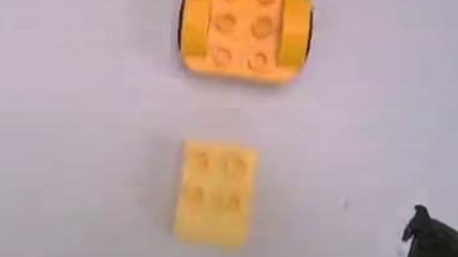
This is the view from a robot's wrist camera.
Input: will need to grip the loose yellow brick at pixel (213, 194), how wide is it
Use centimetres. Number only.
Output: 3.3
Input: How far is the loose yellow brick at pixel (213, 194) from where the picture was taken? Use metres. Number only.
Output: 0.210
